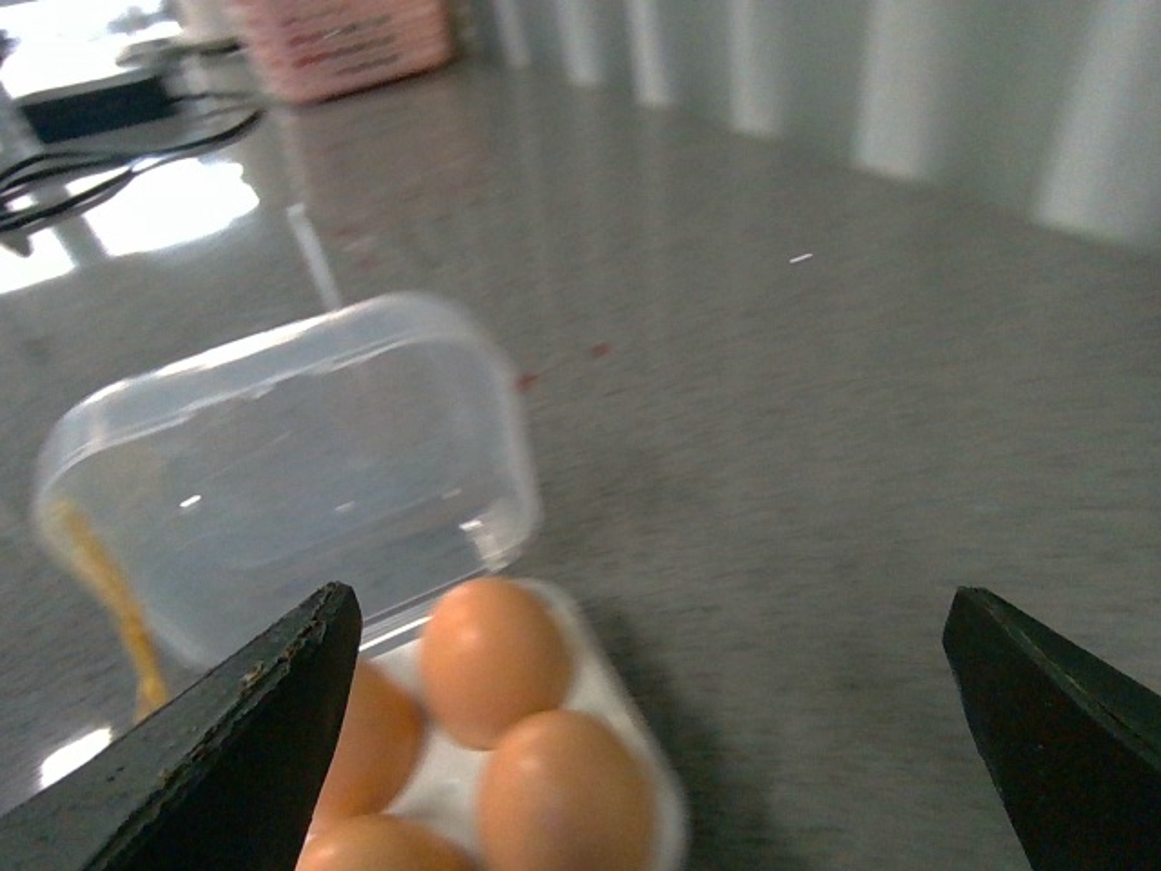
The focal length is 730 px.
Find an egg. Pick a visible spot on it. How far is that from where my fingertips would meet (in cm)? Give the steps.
Where the fingertips would meet: at (638, 607), depth ≈ 10.0 cm
Egg: at (566, 793), depth ≈ 14.8 cm
Ahead = object depth - fingertip depth = 14.8 - 10.0 = 4.8 cm
Right of the fingertips ≈ -1.1 cm
Down from the fingertips ≈ 4.9 cm
Straight-line distance = √(ahead² + right² + down²) = √(4.8² + (-1.1)² + 4.9²) = 6.9 cm
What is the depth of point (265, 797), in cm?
7.7
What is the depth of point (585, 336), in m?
0.393
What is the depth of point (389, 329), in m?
0.149
